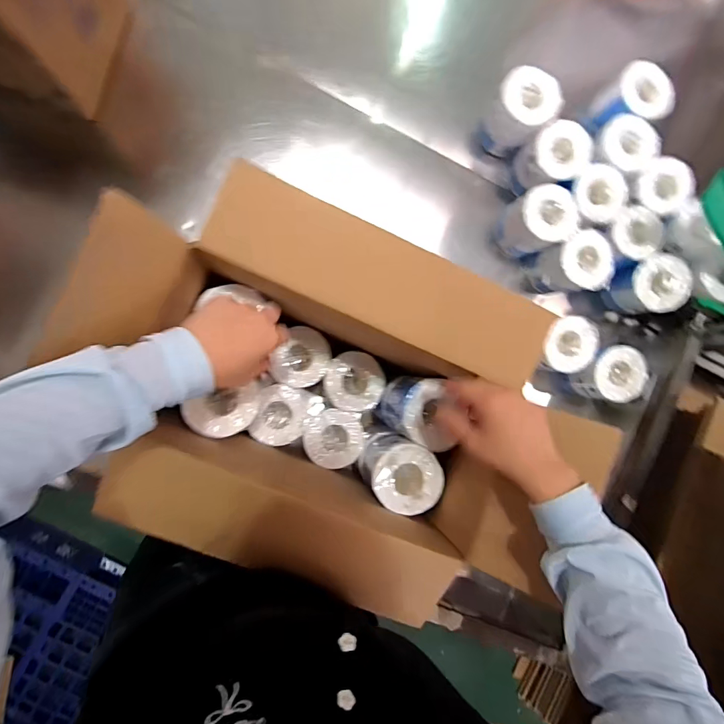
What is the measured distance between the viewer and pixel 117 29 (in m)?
0.674

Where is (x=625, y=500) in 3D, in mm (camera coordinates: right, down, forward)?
(430, 228, 705)

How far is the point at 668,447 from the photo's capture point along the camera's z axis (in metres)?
0.700

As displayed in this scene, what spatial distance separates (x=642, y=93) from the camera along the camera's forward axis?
73.3cm

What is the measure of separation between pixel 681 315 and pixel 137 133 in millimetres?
1055

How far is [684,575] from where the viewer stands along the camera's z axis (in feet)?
2.088

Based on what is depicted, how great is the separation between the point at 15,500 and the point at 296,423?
40.9 cm

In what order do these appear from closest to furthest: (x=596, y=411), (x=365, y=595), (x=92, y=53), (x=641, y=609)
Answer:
(x=641, y=609) < (x=365, y=595) < (x=92, y=53) < (x=596, y=411)

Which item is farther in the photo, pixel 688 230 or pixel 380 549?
pixel 688 230

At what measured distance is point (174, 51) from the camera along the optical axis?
71.4 centimetres

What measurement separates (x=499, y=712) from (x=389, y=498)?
677 mm

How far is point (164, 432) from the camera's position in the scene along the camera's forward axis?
471mm

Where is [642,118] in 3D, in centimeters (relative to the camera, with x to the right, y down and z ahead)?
(47.0, -41.0, 73.1)

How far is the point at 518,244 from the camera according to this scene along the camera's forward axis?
790 millimetres

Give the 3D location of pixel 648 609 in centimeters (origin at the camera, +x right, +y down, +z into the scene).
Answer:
(23.0, 20.0, 34.6)

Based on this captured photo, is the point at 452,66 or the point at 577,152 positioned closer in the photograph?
the point at 577,152

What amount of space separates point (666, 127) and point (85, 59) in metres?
1.249

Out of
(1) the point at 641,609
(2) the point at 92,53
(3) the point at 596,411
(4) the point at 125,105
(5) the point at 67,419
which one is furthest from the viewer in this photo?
(3) the point at 596,411

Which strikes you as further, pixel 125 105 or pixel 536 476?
pixel 125 105

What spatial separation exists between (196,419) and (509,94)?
0.697 m

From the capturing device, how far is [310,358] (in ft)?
2.177

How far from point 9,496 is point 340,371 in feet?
1.468

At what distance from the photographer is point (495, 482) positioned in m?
0.473
